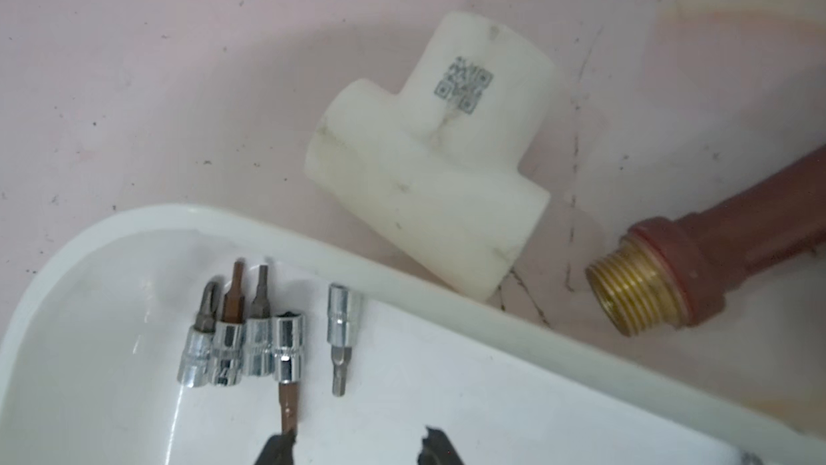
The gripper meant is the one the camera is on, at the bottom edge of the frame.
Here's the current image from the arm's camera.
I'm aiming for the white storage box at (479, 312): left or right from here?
Right

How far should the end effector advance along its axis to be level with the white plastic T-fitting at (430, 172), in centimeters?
4.0 centimeters

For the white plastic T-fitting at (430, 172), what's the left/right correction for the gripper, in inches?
Right 0.7 inches

